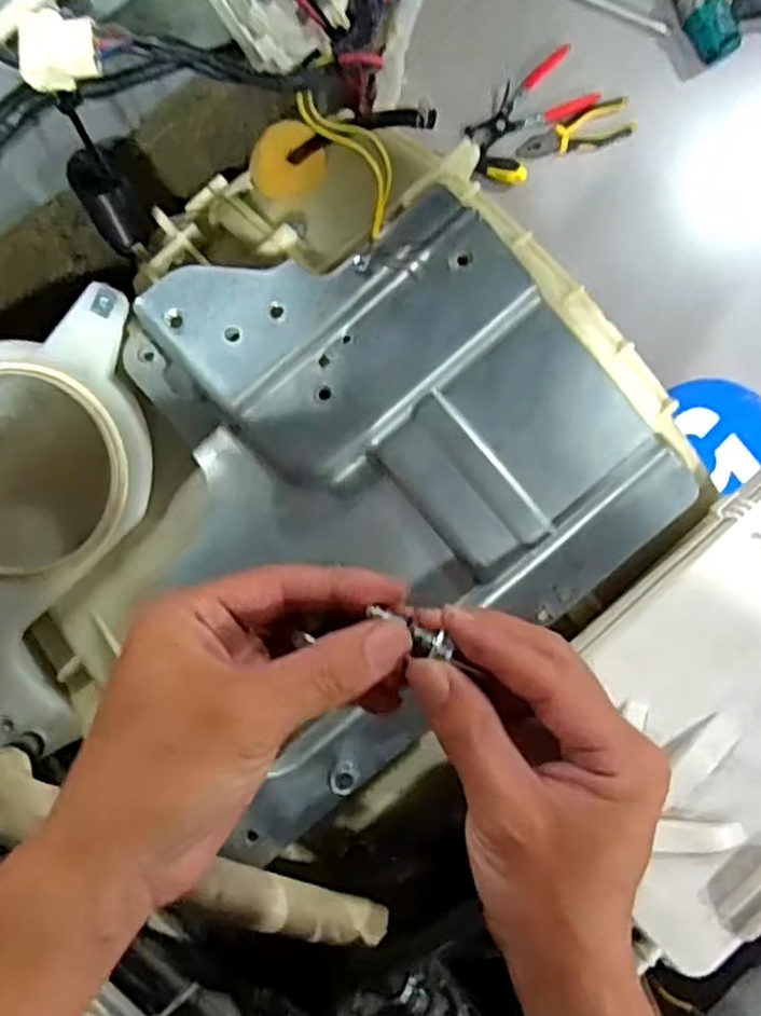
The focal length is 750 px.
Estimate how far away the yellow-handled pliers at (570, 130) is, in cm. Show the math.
Edge pixels: (515, 152), (627, 105)
Physical span across the view ≈ 16.8 cm
Span in pixels = √((627 − 515)² + (152 − 105)²) = 121 px
Depth = focal length × physical span ÷ span in pixels = 750 × 16.8 ÷ 121 = 104.1 cm
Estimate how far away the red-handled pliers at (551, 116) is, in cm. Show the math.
Edge pixels: (483, 156), (583, 96)
Physical span across the view ≈ 16.0 cm
Span in pixels = √((583 − 483)² + (156 − 96)²) = 117 px
Depth = focal length × physical span ÷ span in pixels = 750 × 16.0 ÷ 117 = 102.6 cm
